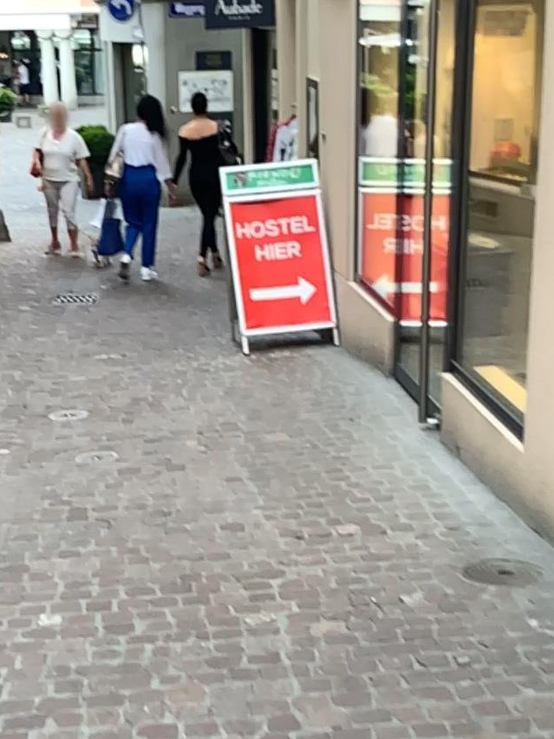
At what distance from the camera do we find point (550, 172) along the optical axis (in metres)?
4.66

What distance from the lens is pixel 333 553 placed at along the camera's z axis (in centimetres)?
481

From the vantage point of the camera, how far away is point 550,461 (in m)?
4.83

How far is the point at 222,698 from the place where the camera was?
12.0 ft
